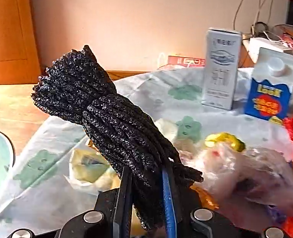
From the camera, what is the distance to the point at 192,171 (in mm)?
126

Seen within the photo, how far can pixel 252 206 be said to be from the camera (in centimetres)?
22.4

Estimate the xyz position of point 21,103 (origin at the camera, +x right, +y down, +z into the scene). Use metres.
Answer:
(-0.962, -0.116, 1.633)

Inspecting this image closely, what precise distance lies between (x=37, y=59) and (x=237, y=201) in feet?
6.29

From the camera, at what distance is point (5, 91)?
5.917ft

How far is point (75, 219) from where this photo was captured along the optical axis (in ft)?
0.25

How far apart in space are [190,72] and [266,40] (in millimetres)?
1071

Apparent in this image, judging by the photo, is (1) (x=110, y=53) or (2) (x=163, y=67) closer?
(2) (x=163, y=67)

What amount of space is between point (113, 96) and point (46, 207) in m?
0.16

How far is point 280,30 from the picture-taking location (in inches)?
57.51

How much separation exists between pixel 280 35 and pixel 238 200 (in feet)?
5.57

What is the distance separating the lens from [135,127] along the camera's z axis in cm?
12.7

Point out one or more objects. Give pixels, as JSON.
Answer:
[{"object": "black foam net", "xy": [109, 122]}]

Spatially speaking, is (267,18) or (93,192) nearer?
(93,192)

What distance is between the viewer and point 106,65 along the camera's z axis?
6.116 feet

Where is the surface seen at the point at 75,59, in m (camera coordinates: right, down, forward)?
(-0.046, -0.038, 0.143)

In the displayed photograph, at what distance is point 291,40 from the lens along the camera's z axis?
1337 mm
